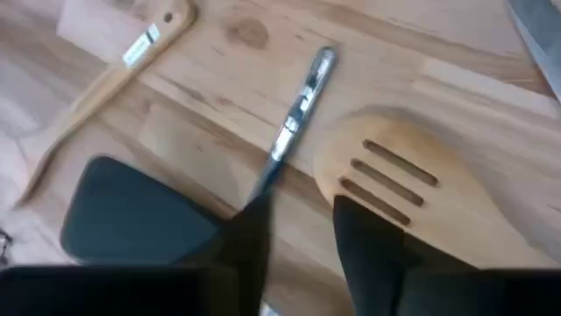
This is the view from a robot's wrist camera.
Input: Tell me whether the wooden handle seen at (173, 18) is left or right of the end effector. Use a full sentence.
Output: From the hand's current position, the wooden handle seen at (173, 18) is to the left.
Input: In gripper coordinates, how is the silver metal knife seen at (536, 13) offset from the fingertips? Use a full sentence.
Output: From the current fingertip position, the silver metal knife seen at (536, 13) is reached by moving 4.2 inches to the right, 2.9 inches up and 1.9 inches forward.
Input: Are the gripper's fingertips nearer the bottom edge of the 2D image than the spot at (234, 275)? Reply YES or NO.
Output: NO.
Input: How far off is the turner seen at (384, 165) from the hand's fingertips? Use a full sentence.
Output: The Euclidean distance from the gripper fingertips to the turner seen at (384, 165) is 2.3 inches.
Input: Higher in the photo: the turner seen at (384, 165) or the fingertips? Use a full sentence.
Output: In the photo, the turner seen at (384, 165) appears higher than the fingertips.
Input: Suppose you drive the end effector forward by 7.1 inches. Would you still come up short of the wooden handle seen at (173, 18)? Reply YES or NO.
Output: NO
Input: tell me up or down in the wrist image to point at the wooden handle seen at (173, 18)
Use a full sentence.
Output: In the wrist camera frame, the gripper points at the wooden handle seen at (173, 18) by going up.
